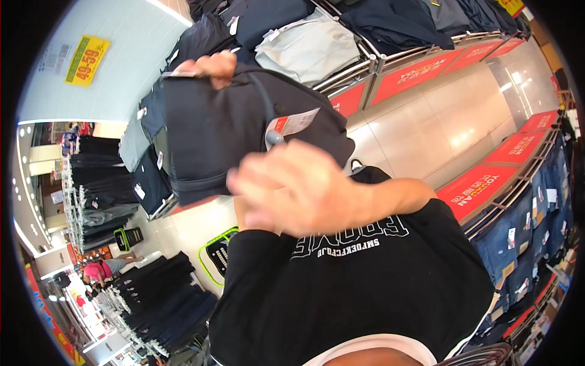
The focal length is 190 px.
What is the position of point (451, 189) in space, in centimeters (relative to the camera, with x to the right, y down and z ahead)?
(98.2, 3.3, 91.7)

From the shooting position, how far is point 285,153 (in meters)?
0.16

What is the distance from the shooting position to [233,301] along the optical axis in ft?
0.70

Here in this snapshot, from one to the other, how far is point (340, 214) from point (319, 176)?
0.05m

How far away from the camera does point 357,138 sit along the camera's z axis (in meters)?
1.28

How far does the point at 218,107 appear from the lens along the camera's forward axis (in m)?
0.16

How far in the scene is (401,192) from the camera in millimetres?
249

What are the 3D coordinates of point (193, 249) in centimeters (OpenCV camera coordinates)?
(-129.7, 79.6, 192.9)

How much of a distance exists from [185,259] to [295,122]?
93.42 inches

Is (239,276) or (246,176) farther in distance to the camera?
(239,276)

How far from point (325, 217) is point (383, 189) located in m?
0.11

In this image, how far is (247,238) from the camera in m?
0.32

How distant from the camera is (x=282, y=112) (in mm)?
227

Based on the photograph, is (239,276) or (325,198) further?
(239,276)

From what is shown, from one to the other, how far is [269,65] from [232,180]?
23.06 inches

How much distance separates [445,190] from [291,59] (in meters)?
1.16

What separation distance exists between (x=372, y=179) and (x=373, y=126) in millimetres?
924

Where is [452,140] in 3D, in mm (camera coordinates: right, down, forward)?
(1203, -348, 1080)

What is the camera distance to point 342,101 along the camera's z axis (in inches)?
32.95

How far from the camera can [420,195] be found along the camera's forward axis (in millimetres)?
270
